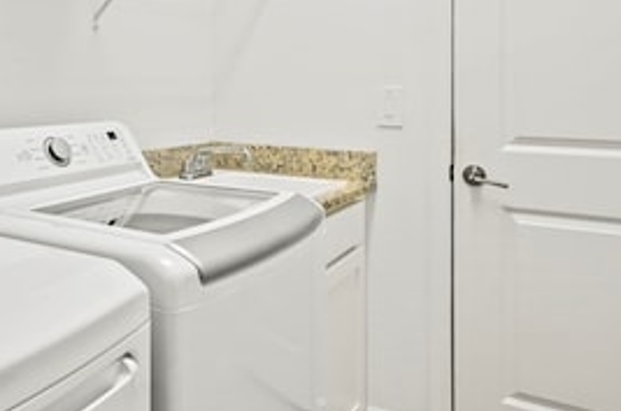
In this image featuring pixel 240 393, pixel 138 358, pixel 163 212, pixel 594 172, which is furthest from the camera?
pixel 594 172

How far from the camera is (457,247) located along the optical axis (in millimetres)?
2421

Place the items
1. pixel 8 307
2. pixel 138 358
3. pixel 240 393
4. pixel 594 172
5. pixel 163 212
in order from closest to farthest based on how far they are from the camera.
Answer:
pixel 8 307, pixel 138 358, pixel 240 393, pixel 163 212, pixel 594 172

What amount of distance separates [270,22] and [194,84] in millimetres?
374

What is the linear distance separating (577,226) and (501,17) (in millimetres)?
668

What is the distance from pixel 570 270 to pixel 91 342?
5.88ft

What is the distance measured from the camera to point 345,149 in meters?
2.49

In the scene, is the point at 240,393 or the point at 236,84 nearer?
the point at 240,393

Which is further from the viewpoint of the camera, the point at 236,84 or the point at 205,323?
the point at 236,84

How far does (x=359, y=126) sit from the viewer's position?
97.2 inches

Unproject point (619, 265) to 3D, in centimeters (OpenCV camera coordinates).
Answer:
(85, 15, 226)

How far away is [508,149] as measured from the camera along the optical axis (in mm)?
2318

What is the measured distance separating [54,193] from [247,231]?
542 mm

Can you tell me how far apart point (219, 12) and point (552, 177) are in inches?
50.7

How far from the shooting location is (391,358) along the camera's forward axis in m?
2.54

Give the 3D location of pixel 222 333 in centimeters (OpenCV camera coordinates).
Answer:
(-15, 20, 112)

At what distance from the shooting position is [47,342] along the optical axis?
0.74 meters

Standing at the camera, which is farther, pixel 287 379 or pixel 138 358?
pixel 287 379

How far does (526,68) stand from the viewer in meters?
2.26

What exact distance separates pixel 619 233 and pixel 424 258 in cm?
55

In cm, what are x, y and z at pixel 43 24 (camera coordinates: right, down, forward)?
(-73, -50, 172)

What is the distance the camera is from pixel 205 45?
259 cm

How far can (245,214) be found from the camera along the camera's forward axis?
4.40 ft
